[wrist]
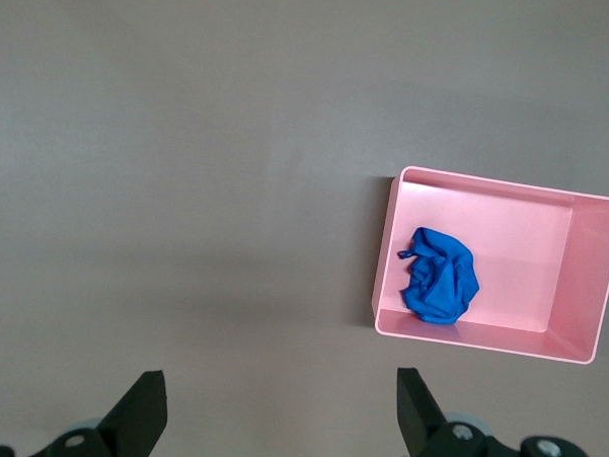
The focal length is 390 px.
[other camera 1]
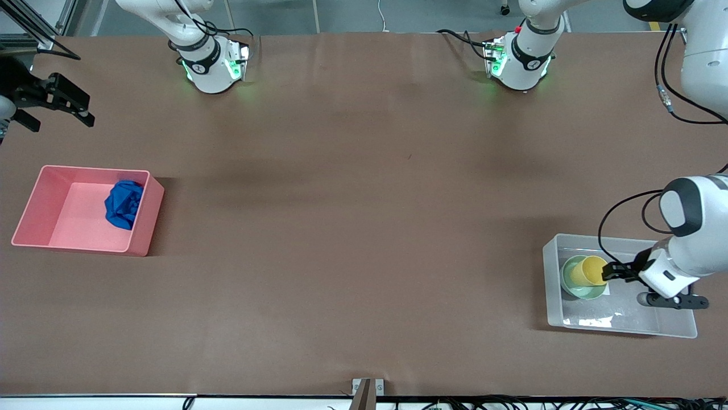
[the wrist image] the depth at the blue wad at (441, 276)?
0.609m
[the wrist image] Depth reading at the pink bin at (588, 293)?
0.580m
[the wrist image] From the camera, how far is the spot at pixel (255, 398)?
0.678m
